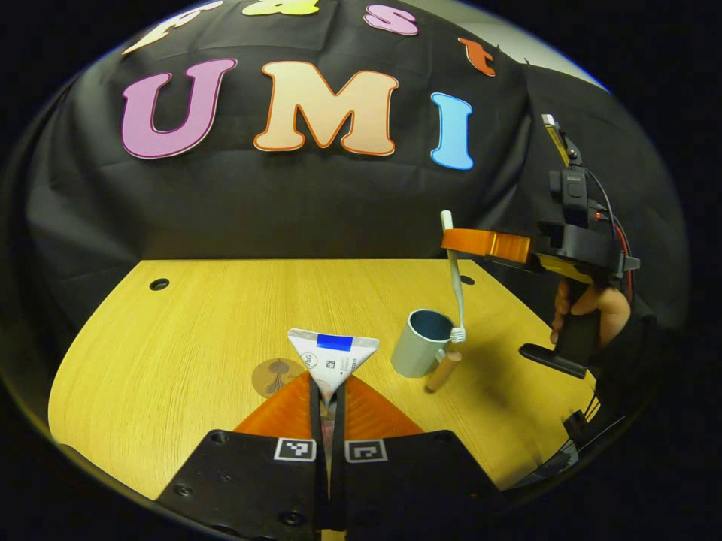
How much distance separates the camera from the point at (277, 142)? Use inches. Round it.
18 inches
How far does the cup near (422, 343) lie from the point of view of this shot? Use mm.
292 millimetres
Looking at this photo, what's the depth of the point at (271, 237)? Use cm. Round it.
60 centimetres
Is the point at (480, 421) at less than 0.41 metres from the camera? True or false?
true
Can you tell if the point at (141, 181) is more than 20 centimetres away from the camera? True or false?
true
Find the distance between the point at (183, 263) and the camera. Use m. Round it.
0.52 metres
